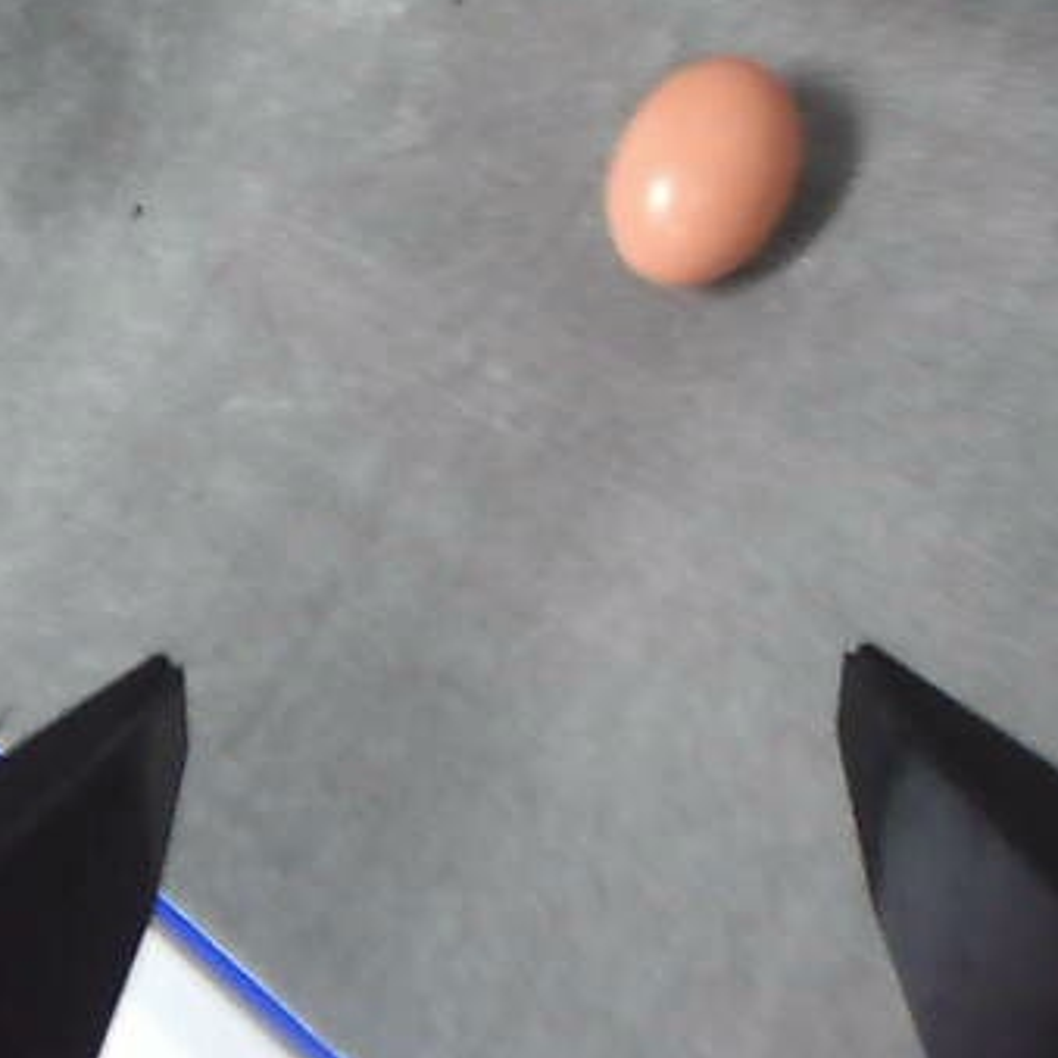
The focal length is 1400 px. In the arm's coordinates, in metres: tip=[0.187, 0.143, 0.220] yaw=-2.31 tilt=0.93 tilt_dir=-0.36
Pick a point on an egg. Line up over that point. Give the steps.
Egg: at (713, 151)
Going straight down, the gripper lands at: (947, 909)
Error right in the picture ≈ -0.024 m
Error up in the picture ≈ 0.162 m
Picture right, in the arm's axes = (cos(yaw), sin(yaw)) = (cos(-2.31), sin(-2.31)) = (-0.674, -0.739)
Picture up, in the arm's axes = (-sin(yaw), cos(yaw)) = (0.739, -0.674)
Move = error right * picture right + error up * picture up = -0.024 * (-0.674, -0.739) + 0.162 * (0.739, -0.674) = (0.136, -0.091) m
Goal = tip + move = (0.187, 0.143) + (0.136, -0.091) = (0.323, 0.052) m
Length of the move = sqrt(0.136^2 + (-0.091)^2) = 0.164 m
Lined up to begin with (within 0.02 m)? 0.164 >= 0.02, so no
